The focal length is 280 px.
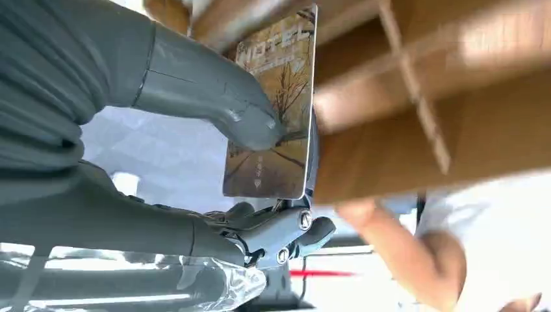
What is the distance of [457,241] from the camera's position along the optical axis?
652 millimetres

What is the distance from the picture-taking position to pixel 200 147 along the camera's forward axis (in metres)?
2.166

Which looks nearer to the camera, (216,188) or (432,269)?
(432,269)

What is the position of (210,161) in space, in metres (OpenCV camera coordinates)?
(-0.555, 0.029, 2.393)

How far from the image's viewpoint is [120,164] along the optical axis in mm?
2523

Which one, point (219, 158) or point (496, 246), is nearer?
point (496, 246)

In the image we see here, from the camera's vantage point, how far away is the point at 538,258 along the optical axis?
2.080 feet

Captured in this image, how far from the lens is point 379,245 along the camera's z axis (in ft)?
2.203

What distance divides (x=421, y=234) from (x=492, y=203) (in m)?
0.176

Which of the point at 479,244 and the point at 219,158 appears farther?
the point at 219,158

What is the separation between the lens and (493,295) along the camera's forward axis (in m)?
0.635

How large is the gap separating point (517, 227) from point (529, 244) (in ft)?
0.142

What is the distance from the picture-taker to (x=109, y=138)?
6.803 ft

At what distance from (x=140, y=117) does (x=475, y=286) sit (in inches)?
72.92

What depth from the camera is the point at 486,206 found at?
65.5 cm

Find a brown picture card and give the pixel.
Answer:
[275, 102]

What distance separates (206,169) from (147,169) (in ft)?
1.882

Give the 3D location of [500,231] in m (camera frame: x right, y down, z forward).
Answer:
(0.515, 0.169, 0.638)
